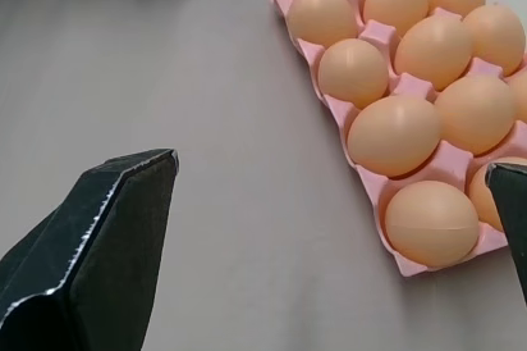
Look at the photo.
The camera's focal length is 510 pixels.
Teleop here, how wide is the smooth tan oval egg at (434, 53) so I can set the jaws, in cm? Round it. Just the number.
4
